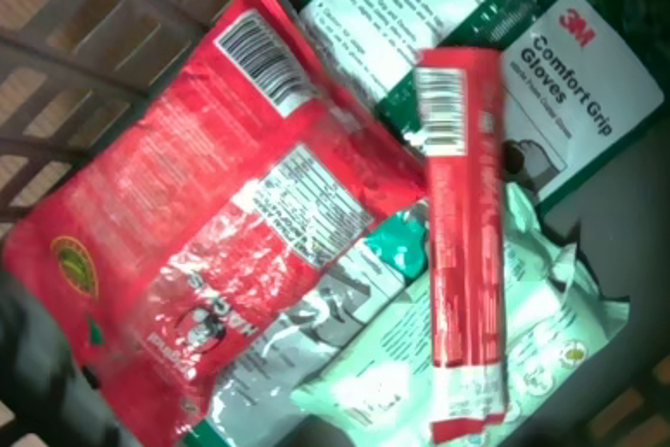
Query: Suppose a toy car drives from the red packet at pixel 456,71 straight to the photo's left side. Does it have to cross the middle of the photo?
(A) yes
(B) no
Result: (A)
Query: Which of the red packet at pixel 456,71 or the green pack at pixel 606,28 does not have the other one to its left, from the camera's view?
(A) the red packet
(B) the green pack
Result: (A)
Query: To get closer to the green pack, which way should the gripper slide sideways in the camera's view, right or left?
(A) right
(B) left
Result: (A)
